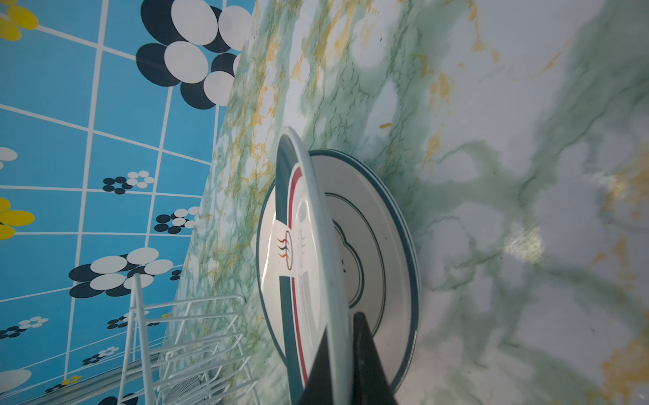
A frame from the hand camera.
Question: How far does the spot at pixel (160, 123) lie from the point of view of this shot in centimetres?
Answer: 37.7 centimetres.

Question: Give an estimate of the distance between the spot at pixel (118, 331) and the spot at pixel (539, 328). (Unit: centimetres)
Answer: 93.3 centimetres.

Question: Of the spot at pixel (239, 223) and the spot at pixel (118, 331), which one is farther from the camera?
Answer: The spot at pixel (118, 331).

